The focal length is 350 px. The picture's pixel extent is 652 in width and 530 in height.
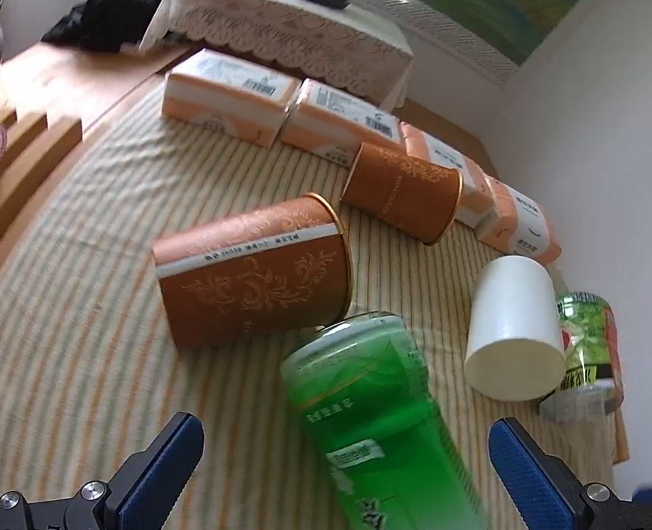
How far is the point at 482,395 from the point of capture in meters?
0.23

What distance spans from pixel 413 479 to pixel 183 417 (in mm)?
88

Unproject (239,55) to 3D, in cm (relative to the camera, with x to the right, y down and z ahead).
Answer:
(-24.7, -59.8, 83.9)

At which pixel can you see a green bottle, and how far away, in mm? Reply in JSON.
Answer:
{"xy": [385, 449], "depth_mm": 119}

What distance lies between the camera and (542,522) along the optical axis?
2.25 inches

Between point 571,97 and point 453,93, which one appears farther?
point 453,93

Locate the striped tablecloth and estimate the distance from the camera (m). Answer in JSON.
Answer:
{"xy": [61, 358], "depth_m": 0.135}

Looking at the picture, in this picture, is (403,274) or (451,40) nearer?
(403,274)

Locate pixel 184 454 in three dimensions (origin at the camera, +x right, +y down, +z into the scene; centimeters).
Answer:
(-4.5, 5.6, 8.9)

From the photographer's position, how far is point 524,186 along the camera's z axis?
4.146 ft

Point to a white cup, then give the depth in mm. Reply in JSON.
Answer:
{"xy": [514, 328], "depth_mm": 193}

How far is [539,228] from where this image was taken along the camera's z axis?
34.8 centimetres

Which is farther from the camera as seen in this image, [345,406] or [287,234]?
[287,234]

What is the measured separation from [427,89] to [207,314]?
5.640 ft

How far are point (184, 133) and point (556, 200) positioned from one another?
1266 mm

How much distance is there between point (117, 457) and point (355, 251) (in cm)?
20.8

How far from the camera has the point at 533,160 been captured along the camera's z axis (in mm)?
1239

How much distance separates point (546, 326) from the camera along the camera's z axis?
193mm

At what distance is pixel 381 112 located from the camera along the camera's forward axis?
34.4 cm

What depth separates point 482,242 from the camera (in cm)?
35.9
